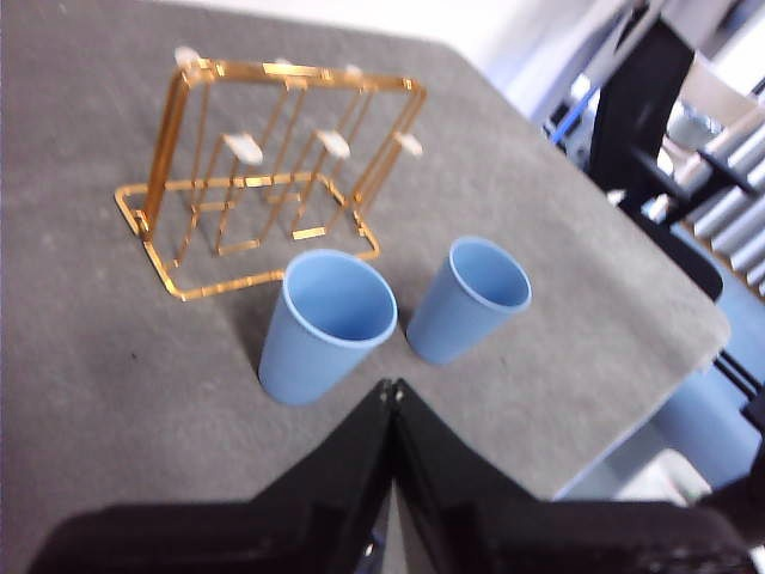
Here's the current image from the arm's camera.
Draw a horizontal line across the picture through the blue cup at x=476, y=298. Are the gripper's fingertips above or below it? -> below
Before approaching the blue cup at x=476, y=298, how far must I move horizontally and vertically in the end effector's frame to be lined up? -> right: 7.0 cm; down: 9.4 cm
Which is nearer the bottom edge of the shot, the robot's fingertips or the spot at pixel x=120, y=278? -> the robot's fingertips
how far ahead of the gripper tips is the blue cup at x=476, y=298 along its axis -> 30.3 cm
